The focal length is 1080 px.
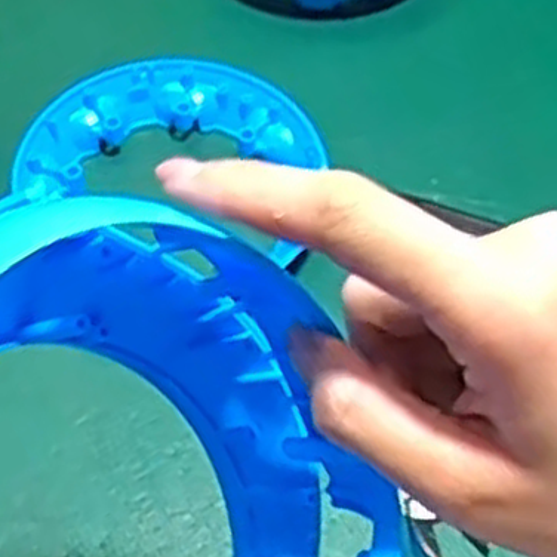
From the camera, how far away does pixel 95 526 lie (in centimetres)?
41.5

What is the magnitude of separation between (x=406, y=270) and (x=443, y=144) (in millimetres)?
339

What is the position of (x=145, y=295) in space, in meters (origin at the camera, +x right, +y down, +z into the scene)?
(-0.036, 0.005, 0.294)

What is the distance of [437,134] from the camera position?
547mm

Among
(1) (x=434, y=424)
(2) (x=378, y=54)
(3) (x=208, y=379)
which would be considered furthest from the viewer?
(2) (x=378, y=54)

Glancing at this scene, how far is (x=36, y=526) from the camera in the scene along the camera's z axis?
1.356ft

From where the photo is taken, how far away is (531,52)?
21.89 inches

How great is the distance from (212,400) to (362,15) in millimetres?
330

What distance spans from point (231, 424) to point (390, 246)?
120 mm

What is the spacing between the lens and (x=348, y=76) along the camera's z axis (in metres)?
0.56

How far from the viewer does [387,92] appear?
564mm

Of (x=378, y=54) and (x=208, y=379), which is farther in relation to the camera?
(x=378, y=54)

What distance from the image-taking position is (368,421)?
23.1cm

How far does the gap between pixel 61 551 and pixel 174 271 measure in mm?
174

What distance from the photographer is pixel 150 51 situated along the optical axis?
58.3 cm

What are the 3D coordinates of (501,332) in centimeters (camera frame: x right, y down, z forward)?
(4.2, 1.1, 21.1)

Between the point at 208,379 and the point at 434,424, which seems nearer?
the point at 434,424

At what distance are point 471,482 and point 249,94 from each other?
32.7cm

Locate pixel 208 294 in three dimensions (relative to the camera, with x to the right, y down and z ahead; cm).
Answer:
(-1.9, 0.4, 28.9)

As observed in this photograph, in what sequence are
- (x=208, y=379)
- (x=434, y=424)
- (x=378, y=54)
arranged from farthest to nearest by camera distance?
(x=378, y=54), (x=208, y=379), (x=434, y=424)

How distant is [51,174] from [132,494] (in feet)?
0.52

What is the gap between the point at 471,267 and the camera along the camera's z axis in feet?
0.69
